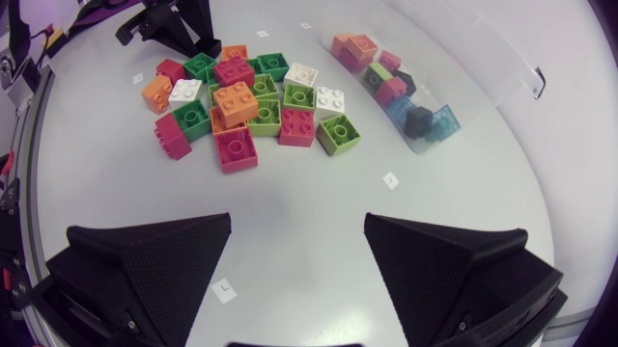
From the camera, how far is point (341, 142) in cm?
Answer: 21.5 cm
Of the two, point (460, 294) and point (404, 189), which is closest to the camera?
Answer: Point (460, 294)
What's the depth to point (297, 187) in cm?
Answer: 20.1 cm
